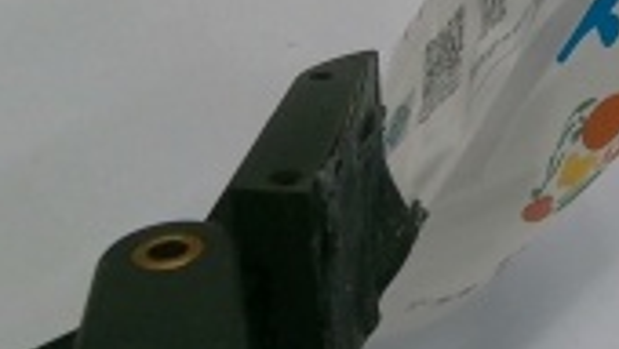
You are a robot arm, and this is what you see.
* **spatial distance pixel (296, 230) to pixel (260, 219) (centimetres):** 0.4
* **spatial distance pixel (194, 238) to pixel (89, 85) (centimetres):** 15.5
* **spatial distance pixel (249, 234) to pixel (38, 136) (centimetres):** 15.0
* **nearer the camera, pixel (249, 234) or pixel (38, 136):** pixel (249, 234)
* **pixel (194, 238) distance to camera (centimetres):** 7.8
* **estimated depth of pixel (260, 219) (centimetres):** 7.8
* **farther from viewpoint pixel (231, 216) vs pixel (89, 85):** pixel (89, 85)
